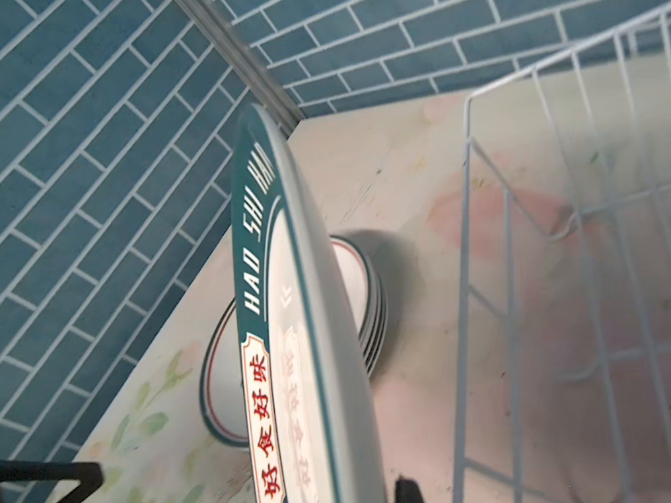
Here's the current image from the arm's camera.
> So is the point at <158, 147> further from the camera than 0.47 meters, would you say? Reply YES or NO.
YES
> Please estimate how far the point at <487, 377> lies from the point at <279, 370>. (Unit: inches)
7.8 inches
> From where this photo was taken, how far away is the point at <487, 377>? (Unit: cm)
31.9 centimeters
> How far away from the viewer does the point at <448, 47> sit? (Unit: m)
0.553 meters
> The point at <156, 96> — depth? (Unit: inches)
27.6 inches
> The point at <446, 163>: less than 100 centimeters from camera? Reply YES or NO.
YES
